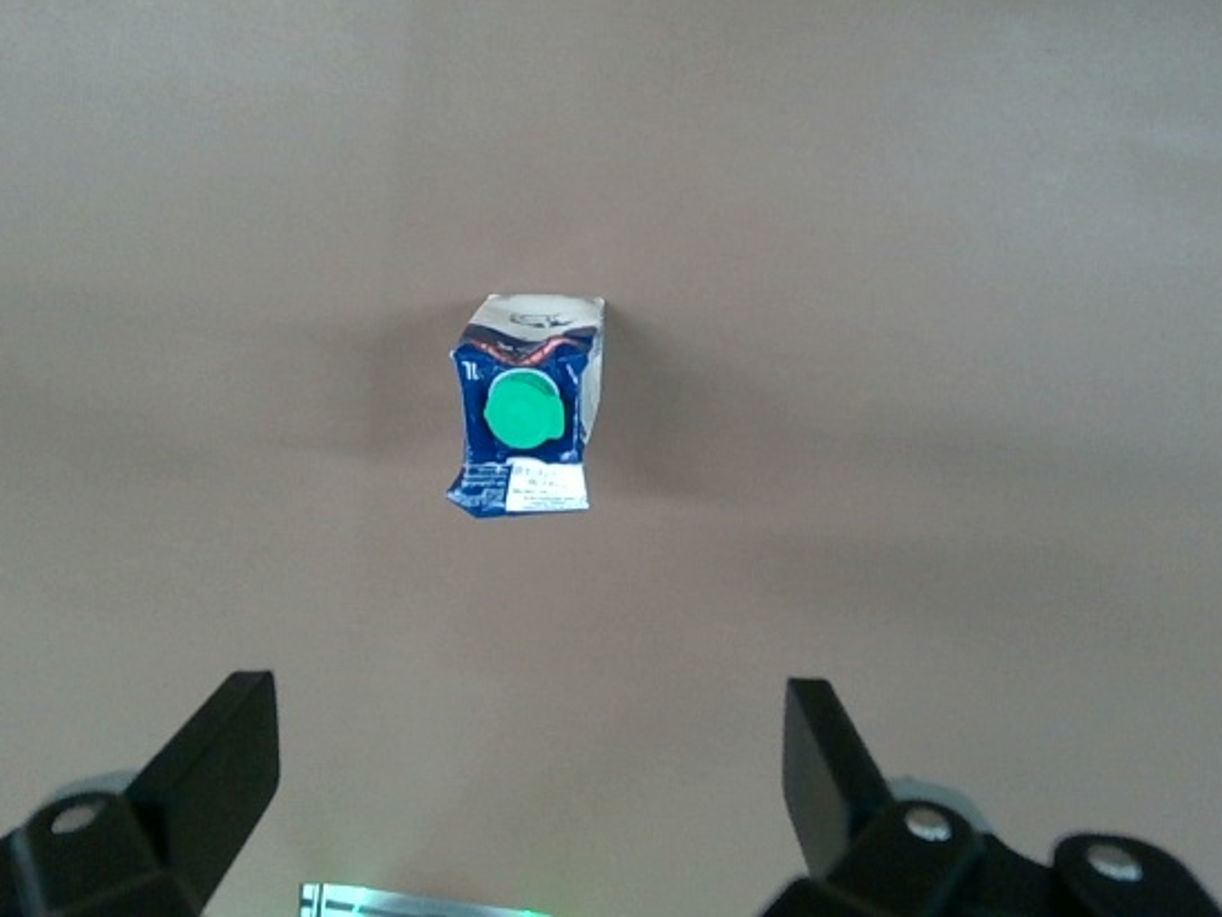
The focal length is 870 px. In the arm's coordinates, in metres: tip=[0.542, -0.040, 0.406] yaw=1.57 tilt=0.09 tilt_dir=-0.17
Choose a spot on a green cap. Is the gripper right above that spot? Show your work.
Green cap: pixel (525, 413)
Spot straight below the gripper: (573, 427)
Gap right in the picture ≈ -0.020 m
Gap up in the picture ≈ 0.007 m
Picture right, in the arm's axes = (cos(yaw), sin(yaw)) = (cos(1.57), sin(1.57)) = (0.001, 1.000)
Picture up, in the arm's axes = (-sin(yaw), cos(yaw)) = (-1.000, 0.001)
Move = gap right × picture right + gap up × picture up = -0.020 × (0.001, 1.000) + 0.007 × (-1.000, 0.001) = (-0.007, -0.020) m
Target = tip + move = (0.542, -0.040) + (-0.007, -0.020) = (0.535, -0.060) m
Length of the move = √((-0.007)² + (-0.020)²) = 0.021 m
Lined up (within 0.02 m)? 0.021 ≥ 0.02, so no
